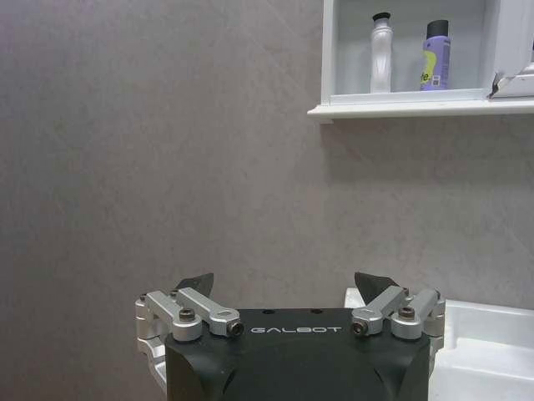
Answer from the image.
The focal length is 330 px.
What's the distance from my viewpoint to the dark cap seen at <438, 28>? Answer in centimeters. 55.9 cm
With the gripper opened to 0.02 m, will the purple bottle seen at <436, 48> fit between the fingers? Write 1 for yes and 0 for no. 0
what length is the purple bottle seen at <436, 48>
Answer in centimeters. 11.8 cm
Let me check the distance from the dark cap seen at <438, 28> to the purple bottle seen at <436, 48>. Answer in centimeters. 3.4 cm
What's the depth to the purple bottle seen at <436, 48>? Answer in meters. 0.558 m
